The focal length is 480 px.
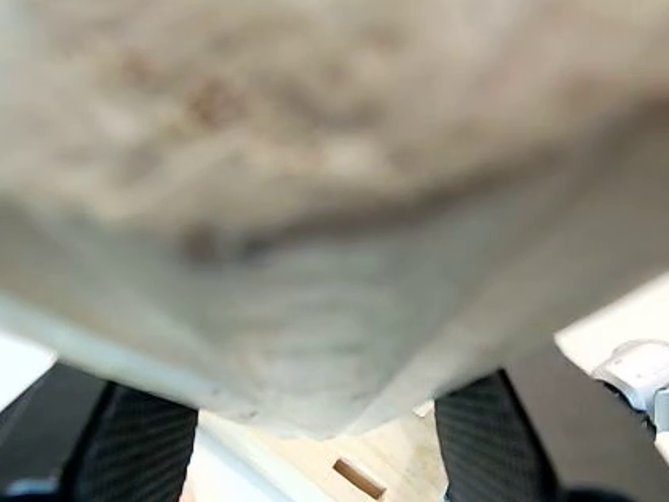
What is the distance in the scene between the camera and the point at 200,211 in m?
0.042

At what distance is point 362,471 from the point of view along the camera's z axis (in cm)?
31.5

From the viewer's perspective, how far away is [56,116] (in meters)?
0.045

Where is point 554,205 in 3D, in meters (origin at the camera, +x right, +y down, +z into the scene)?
(0.019, -0.004, 0.044)

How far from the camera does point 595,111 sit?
0.131ft

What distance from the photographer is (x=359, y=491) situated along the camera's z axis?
0.303 metres

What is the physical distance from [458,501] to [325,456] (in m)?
0.255

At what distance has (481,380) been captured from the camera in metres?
0.069

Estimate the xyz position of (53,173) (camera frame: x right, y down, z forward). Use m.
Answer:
(-0.026, -0.007, 0.043)

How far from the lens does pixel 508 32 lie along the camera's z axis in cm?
4.4

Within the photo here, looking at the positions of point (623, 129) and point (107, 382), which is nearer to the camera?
point (623, 129)

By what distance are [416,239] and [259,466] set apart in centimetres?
31.9

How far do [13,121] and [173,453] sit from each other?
0.055 metres

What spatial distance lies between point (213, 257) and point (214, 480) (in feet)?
1.008

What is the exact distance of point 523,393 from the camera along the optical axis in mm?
62

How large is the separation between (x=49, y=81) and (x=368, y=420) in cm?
6.4

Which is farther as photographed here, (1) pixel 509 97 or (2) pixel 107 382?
(2) pixel 107 382

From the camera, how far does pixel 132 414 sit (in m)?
0.063

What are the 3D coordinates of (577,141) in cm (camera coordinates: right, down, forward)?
(2.0, -0.9, 4.0)

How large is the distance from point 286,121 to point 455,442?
0.200ft
